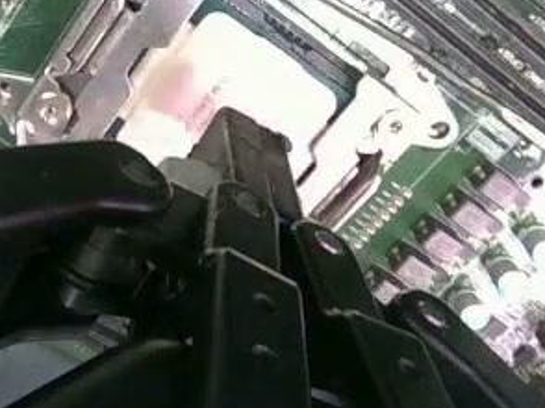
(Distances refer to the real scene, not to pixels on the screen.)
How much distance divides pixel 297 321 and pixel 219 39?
0.09 metres

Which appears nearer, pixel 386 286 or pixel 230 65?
pixel 230 65

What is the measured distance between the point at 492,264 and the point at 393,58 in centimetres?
7.0

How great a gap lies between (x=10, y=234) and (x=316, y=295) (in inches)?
1.80

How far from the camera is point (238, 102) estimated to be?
17.6 cm

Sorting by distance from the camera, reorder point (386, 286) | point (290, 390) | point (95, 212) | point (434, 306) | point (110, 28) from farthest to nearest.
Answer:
point (386, 286), point (110, 28), point (434, 306), point (95, 212), point (290, 390)

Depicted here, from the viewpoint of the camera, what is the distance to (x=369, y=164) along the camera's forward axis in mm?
193

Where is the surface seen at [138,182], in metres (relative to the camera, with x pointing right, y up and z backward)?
(-0.021, 0.003, -0.111)

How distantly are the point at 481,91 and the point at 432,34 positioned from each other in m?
0.02

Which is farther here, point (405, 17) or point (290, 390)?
point (405, 17)

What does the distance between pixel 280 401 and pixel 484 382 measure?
44 millimetres

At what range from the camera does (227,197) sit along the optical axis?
12.4 centimetres

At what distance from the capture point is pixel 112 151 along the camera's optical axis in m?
0.11

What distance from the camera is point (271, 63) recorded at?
0.566 feet

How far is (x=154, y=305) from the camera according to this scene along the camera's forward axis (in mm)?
112

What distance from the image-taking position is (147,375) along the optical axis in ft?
0.27

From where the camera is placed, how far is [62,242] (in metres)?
0.10

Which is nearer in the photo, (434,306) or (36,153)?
(36,153)

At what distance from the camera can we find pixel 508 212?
0.680ft

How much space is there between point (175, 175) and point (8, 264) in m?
0.04

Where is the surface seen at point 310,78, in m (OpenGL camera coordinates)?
(0.009, 0.030, -0.176)

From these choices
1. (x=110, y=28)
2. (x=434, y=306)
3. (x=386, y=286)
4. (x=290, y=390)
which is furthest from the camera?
(x=386, y=286)

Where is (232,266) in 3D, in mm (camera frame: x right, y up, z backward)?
(-5, -8, -97)
